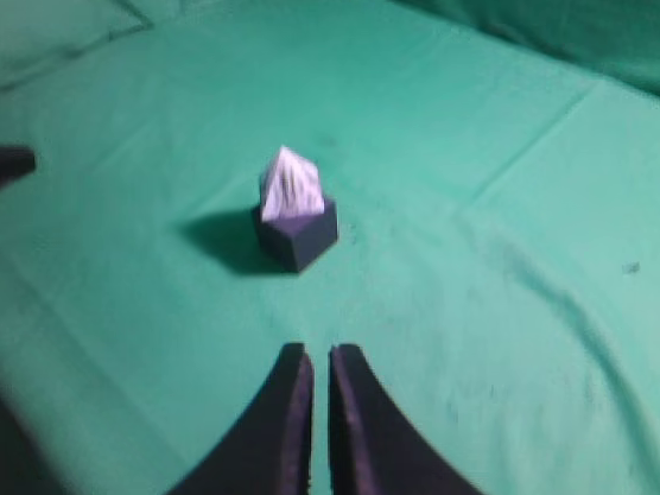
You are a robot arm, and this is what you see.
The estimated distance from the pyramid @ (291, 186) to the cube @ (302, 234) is 46mm.
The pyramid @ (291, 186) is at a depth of 542mm.
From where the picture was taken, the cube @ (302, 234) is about 543mm away.
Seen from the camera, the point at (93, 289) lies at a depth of 595mm.
